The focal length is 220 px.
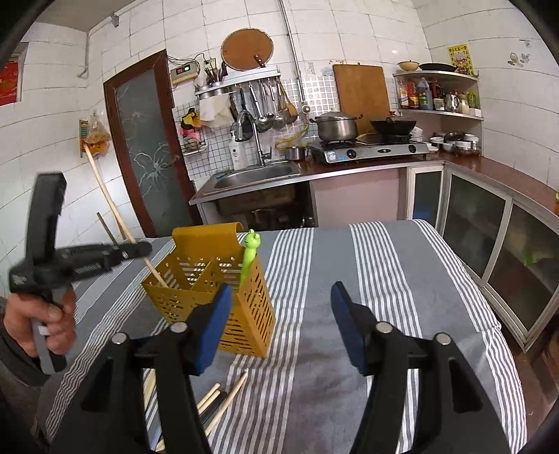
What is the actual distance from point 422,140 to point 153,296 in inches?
78.16

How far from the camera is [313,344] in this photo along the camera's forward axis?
0.864ft

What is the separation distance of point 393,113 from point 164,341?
1.555 meters

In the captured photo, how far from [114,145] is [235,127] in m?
1.102

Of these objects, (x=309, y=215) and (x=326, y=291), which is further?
(x=309, y=215)

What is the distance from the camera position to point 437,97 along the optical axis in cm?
110.0

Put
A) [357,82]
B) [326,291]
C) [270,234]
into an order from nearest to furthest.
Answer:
[326,291] → [270,234] → [357,82]

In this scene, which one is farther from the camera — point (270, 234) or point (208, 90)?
point (208, 90)

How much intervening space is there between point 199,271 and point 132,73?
74.09 inches

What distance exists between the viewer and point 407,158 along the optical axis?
1056mm

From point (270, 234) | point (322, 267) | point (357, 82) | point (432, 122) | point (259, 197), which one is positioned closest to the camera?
point (322, 267)

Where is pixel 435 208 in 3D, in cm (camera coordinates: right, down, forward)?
(104.6, -14.1, 116.6)

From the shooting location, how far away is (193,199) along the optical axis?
1.038 meters

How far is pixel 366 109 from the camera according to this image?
1359 millimetres

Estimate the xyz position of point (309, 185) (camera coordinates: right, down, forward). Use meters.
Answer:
(0.149, -0.222, 1.053)

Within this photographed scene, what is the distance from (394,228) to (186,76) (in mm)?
1597

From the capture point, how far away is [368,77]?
1246 mm

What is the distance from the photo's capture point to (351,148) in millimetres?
1051

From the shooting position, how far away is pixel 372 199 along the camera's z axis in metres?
1.164

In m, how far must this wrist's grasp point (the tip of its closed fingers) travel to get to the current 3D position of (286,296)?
0.243

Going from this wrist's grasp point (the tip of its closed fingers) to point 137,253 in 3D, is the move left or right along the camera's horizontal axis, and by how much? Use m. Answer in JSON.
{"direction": "left", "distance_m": 0.158}

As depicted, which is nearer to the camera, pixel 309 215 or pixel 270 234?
pixel 270 234

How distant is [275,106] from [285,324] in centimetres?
141.6

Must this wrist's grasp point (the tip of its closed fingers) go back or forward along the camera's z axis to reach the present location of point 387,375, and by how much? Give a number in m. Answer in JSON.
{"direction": "back", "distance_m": 0.078}

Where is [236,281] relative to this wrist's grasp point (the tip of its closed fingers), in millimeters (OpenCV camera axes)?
(-63, 37, 166)

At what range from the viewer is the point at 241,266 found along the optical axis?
282mm

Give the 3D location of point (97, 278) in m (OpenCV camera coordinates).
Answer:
(-0.572, 0.153, 0.481)
